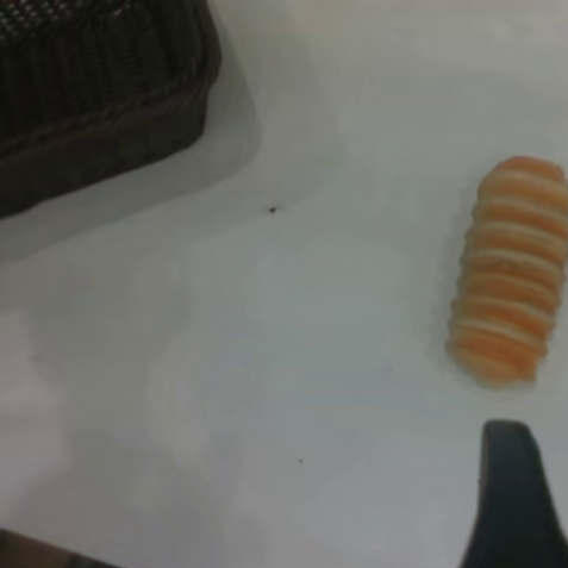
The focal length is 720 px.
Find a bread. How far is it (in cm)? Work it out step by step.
Location: (512, 274)
Edge pixels: (459, 261), (563, 281)
Span in pixels = sqrt((563 - 459)^2 + (281 - 261)^2) = 106 px
Physical span: about 6.3 cm
Depth = focal length * physical span / span in pixels = 720 * 6.3 / 106 = 42.8 cm
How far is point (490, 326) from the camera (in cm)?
41.0
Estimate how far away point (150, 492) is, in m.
0.437
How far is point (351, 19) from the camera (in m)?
0.556
